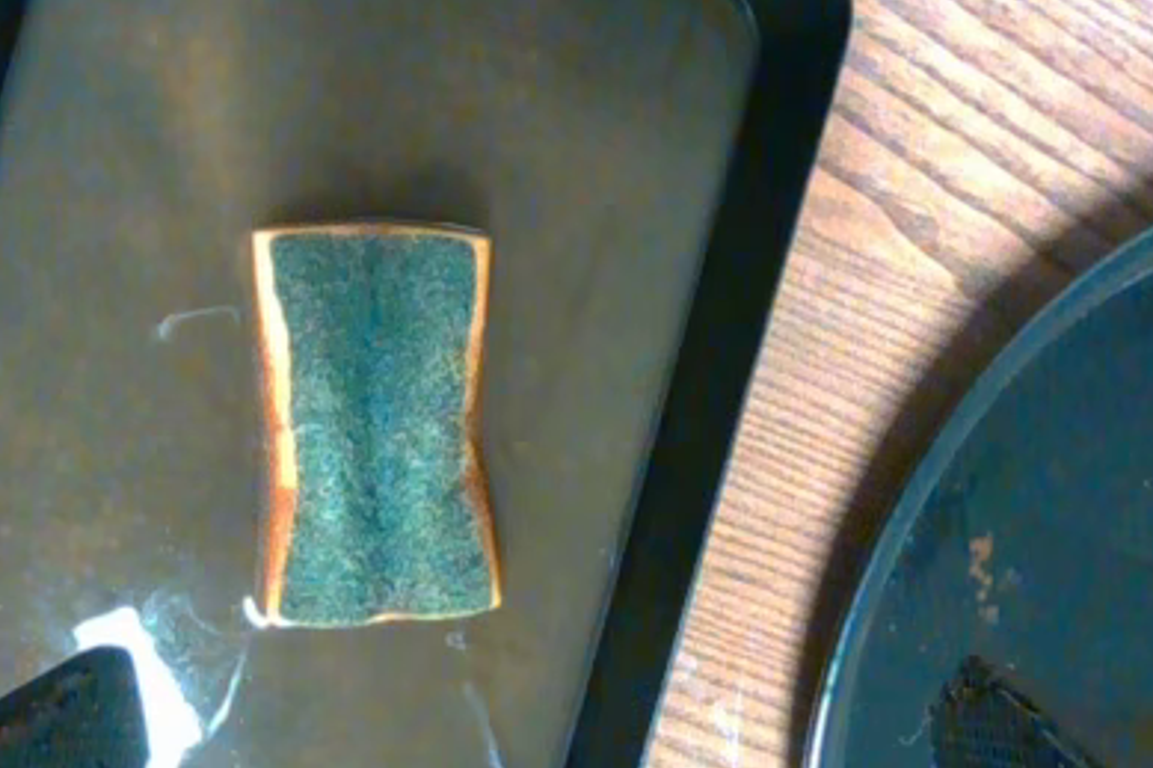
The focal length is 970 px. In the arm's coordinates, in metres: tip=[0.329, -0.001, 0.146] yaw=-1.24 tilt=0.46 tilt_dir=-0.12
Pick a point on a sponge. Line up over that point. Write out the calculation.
Sponge: at (377, 428)
Spot straight below the gripper: (414, 474)
Gap right in the picture ≈ -0.009 m
Gap up in the picture ≈ 0.011 m
Picture right, in the arm's axes = (cos(yaw), sin(yaw)) = (cos(-1.24), sin(-1.24)) = (0.325, -0.946)
Picture up, in the arm's axes = (-sin(yaw), cos(yaw)) = (0.946, 0.325)
Move = gap right × picture right + gap up × picture up = -0.009 × (0.325, -0.946) + 0.011 × (0.946, 0.325) = (0.007, 0.012) m
Target = tip + move = (0.329, -0.001) + (0.007, 0.012) = (0.336, 0.011) m
Length of the move = √(0.007² + 0.012²) = 0.014 m
Lined up to begin with (within 0.02 m)? 0.014 < 0.02, so yes
